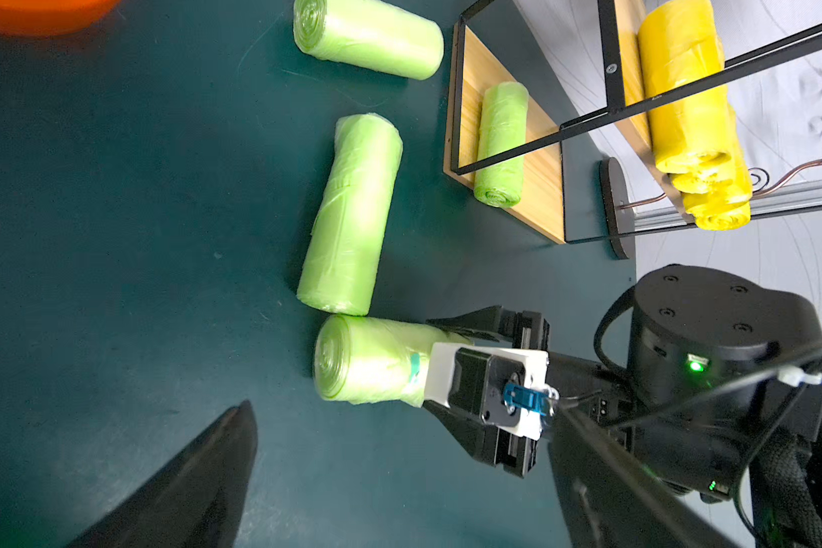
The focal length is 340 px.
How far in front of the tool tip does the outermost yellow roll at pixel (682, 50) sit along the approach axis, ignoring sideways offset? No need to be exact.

24 cm

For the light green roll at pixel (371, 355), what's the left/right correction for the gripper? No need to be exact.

2 cm left

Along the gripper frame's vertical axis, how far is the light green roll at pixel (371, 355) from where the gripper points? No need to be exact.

8 cm down

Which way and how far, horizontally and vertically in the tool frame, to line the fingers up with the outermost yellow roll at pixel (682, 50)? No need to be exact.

22 cm right and 9 cm up

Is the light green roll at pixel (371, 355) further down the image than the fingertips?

no

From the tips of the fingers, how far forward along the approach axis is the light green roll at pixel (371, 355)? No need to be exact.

10 cm

